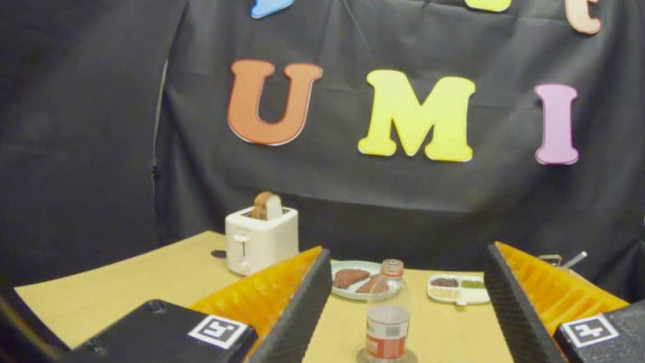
### What's the camera's distance to the point at 564,80? Round it. Don't use digits.
Thirty-two inches

### The small white tray at 459,289 — depth? Round it. Don't use digits.
Twenty-seven inches

### What distance is the point at 528,34 from the camera at? Round it. Don't use digits.
Thirty-three inches

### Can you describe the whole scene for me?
Two gripper fingers with orange inner parts and square black-and-white markers reach toward a tan table. On the table are a white toaster with bread in it, a plate of brown food, a clear bottle with a label and a white divided tray of food. Behind it all hangs a black cloth with colorful letters on it.

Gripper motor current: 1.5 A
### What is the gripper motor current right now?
1.5 A

### Distance between the white toaster at 260,238 and the small white tray at 459,289 please
Round it. Don't use digits.
Nineteen inches

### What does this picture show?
It shows a gripper in front of a table set with a toaster, a bottle and some food, with large colorful letters on a black backdrop.

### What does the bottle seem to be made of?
Clear plastic

